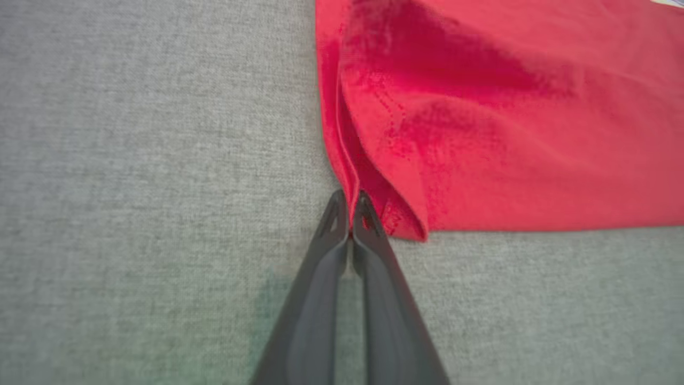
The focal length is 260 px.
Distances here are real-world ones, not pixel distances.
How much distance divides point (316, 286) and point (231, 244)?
0.119 ft

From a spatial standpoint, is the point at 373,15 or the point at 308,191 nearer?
the point at 308,191

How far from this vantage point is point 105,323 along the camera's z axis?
73 millimetres

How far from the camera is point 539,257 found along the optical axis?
10.1 centimetres

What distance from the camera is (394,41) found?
0.382ft

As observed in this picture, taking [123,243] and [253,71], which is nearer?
[123,243]

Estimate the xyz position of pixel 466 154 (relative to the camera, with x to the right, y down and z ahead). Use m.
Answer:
(0.052, -0.013, 0.108)

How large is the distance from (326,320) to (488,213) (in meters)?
0.078

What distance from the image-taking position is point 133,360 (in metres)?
0.072

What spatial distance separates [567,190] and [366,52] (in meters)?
0.107

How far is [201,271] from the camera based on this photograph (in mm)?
81

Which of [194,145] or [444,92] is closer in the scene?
[194,145]

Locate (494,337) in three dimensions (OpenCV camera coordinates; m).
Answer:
(0.054, 0.054, 0.091)

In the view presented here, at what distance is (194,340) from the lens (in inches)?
2.99

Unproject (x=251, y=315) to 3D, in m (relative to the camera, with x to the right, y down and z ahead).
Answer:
(-0.028, 0.040, 0.080)

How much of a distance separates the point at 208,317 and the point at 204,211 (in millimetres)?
33

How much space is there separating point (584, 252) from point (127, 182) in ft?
0.577

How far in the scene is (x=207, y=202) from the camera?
0.286 feet

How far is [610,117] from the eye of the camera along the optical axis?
13.1cm

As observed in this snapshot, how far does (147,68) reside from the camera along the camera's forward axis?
0.099m

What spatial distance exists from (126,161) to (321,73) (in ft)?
0.257
